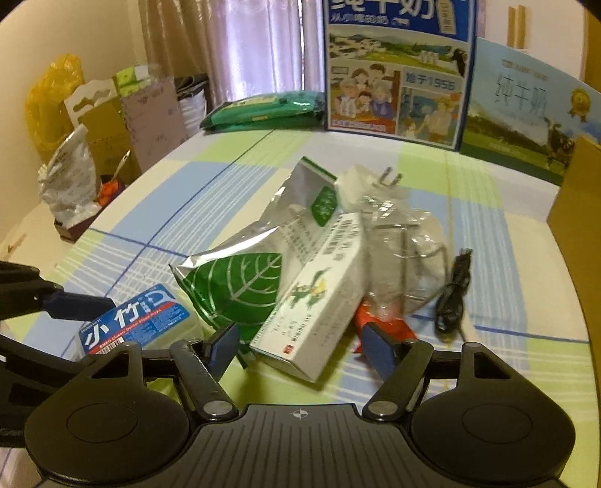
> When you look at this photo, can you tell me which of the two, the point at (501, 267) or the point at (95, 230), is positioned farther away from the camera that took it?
the point at (95, 230)
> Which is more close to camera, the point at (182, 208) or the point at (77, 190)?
the point at (182, 208)
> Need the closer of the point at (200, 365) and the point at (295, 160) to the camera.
the point at (200, 365)
